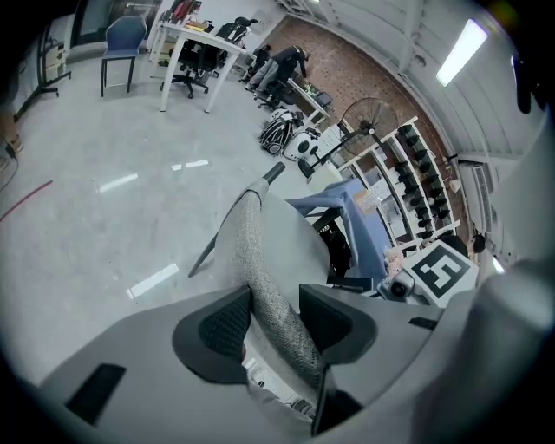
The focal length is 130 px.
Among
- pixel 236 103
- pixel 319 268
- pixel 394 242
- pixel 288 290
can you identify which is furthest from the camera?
pixel 394 242

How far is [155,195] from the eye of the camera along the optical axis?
0.598 meters

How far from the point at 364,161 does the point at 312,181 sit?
1489mm

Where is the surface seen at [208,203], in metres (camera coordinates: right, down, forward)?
(-0.434, -0.126, 0.793)

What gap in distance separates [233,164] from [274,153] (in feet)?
2.088

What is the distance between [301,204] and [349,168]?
2.307 meters

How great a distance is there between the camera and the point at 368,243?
0.425 m

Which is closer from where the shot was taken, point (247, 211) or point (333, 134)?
point (247, 211)

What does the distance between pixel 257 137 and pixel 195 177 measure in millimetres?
1088

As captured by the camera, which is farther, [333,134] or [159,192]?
[333,134]

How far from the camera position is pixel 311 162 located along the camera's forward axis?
7.143 ft

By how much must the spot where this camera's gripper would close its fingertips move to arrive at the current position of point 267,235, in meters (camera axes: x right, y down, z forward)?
(-0.033, -0.012, 0.309)

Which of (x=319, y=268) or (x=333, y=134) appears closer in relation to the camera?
(x=319, y=268)

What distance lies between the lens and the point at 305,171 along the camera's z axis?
1.817m

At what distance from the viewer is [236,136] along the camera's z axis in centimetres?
123.7

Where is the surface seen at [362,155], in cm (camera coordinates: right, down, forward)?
(164.9, -126.4, 203.5)

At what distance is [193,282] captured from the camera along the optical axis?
0.575 metres

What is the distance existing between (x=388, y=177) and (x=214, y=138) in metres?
2.691

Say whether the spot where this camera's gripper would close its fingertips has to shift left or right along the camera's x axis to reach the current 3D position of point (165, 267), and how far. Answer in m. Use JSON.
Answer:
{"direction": "left", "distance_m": 0.554}

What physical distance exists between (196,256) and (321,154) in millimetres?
2815

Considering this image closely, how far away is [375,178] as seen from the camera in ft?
6.345

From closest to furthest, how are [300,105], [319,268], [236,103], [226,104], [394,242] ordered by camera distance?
1. [319,268]
2. [226,104]
3. [236,103]
4. [394,242]
5. [300,105]

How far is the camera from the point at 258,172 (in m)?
1.217

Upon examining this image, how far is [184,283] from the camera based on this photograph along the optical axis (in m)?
0.546

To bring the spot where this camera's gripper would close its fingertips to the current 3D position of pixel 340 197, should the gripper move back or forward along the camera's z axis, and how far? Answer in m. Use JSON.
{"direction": "forward", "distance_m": 0.329}

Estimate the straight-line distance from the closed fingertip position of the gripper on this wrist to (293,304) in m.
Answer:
0.353

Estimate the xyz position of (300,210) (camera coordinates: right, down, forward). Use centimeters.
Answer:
(11.2, -5.5, 57.2)
